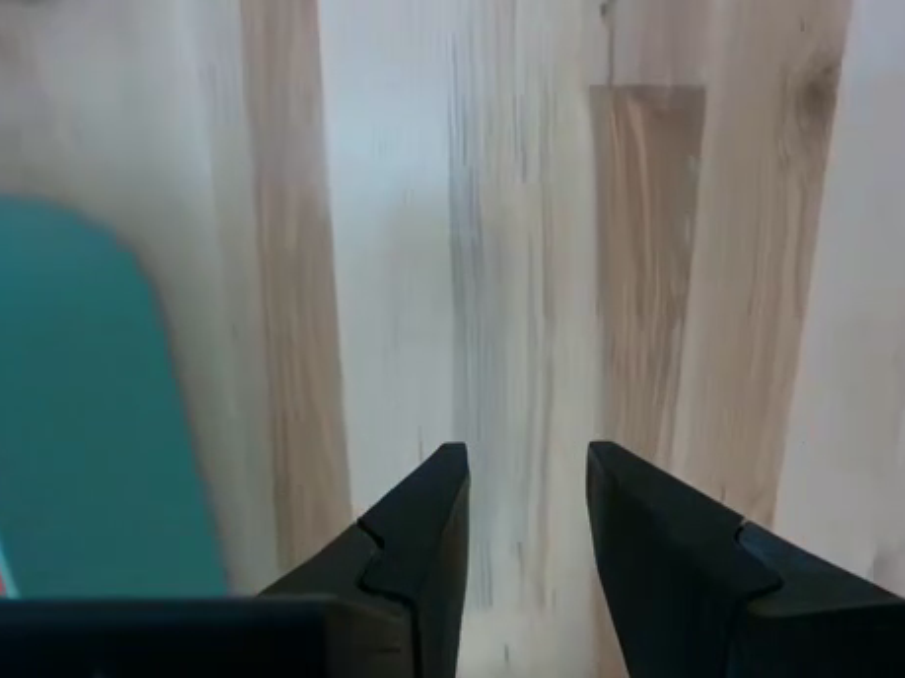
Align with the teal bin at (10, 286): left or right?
left
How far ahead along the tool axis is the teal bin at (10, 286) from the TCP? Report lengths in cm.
6.1 cm
